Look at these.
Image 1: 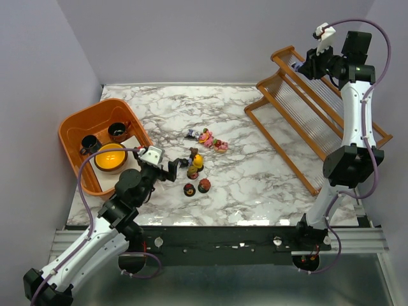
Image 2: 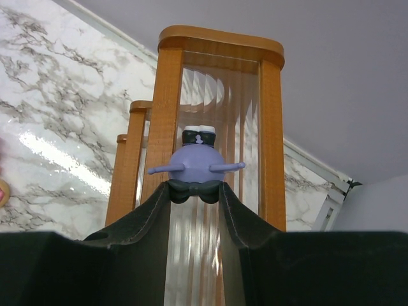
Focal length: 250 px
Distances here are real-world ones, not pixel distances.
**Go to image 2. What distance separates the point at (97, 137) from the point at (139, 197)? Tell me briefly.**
It comes to 23.0 cm.

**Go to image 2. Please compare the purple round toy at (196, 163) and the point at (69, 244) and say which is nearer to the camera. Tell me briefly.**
The point at (69, 244) is closer to the camera.

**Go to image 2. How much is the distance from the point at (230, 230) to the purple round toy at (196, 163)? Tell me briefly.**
Somewhere around 6.8 cm.

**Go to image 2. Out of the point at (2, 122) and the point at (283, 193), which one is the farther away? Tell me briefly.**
The point at (2, 122) lies farther out.

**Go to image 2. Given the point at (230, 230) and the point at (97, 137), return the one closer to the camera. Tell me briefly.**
The point at (230, 230) is nearer.

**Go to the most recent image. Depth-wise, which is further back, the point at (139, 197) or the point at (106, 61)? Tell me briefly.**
That would be the point at (106, 61).

